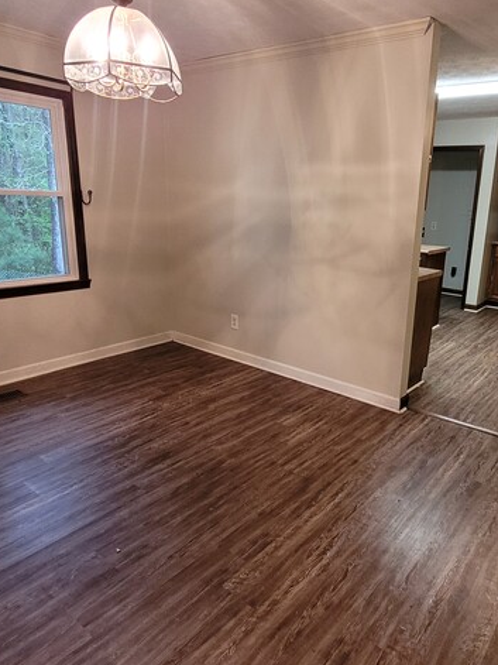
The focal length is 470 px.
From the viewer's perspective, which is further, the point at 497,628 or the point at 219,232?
the point at 219,232

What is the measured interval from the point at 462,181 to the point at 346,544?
6.56m

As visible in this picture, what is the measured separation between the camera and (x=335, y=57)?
3254mm

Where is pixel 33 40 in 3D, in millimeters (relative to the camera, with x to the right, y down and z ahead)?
(-1547, -2152, 3688)

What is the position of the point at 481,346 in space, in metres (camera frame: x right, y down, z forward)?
(2.49, 0.14, 4.74)

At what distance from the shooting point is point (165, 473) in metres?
2.70

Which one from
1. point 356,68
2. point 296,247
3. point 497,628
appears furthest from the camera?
point 296,247

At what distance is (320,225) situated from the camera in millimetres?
3599

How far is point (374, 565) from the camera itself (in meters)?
1.97

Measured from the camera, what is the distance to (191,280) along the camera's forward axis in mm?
4732

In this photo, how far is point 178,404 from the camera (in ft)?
11.7

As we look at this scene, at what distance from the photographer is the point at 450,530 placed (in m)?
2.15

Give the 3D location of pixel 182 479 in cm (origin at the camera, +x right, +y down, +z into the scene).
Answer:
(-34, 80, 264)

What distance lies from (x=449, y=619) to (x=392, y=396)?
1.81 metres

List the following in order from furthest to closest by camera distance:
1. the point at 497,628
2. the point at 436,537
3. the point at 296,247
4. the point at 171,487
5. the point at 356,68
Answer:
the point at 296,247 → the point at 356,68 → the point at 171,487 → the point at 436,537 → the point at 497,628

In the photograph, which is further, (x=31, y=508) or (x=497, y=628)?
(x=31, y=508)

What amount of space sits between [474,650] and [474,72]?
4161 millimetres

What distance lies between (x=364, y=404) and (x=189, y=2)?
2.84m

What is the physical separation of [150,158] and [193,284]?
47.9 inches

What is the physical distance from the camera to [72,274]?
4229mm

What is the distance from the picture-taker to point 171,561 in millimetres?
2057

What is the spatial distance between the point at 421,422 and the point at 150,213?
3.10m

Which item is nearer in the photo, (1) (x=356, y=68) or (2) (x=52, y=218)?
(1) (x=356, y=68)
